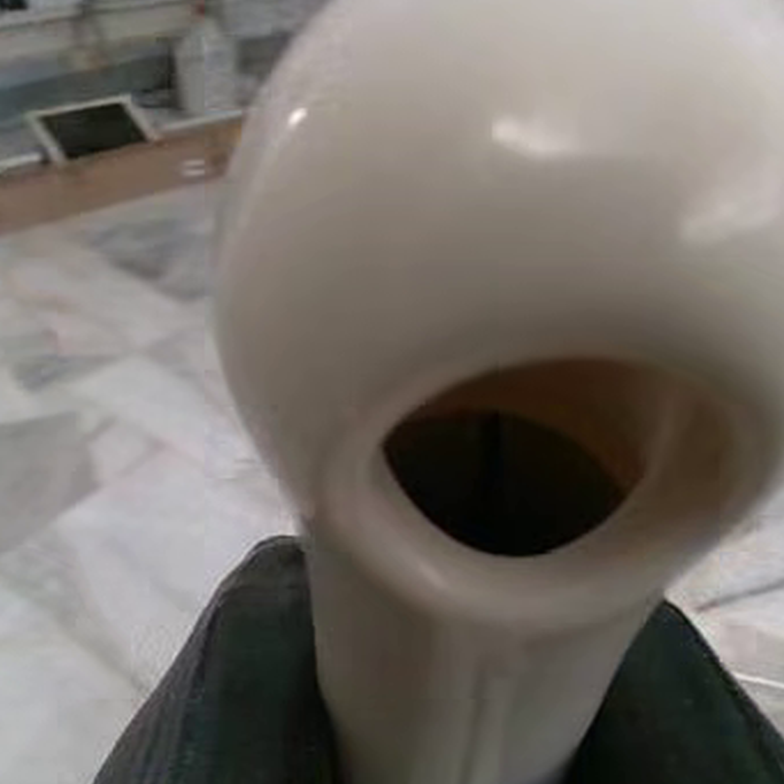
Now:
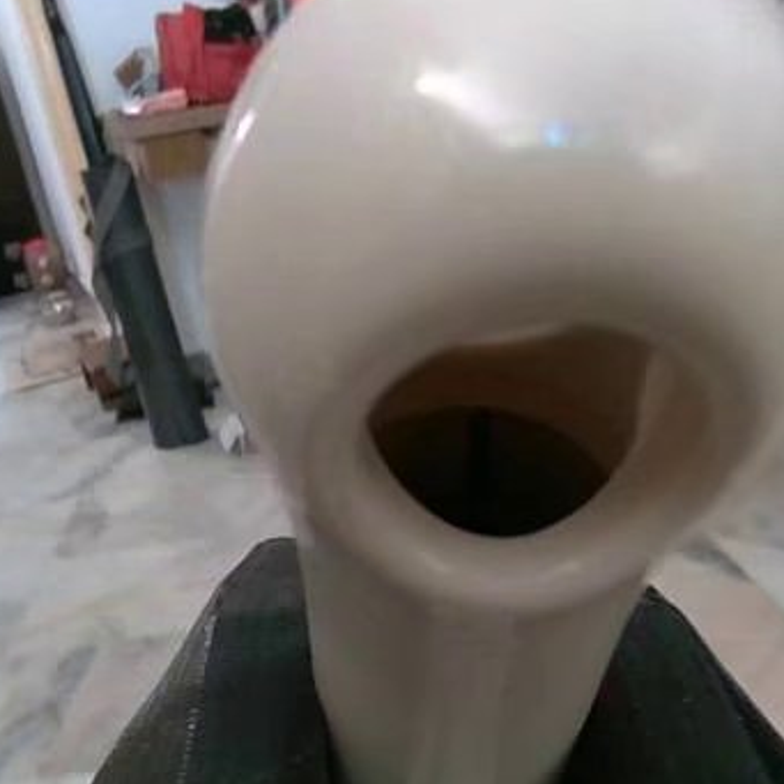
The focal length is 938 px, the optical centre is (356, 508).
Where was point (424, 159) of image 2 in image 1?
moved
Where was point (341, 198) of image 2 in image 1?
moved
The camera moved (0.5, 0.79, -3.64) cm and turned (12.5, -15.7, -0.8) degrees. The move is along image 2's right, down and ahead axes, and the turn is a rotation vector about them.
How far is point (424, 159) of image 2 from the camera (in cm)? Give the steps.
Same point in image 1: it moved, so can't triangulate
Depth by eye ≈ 5.2 cm
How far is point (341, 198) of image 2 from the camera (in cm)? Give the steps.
Same point in image 1: it moved, so can't triangulate
Depth by eye ≈ 5.4 cm
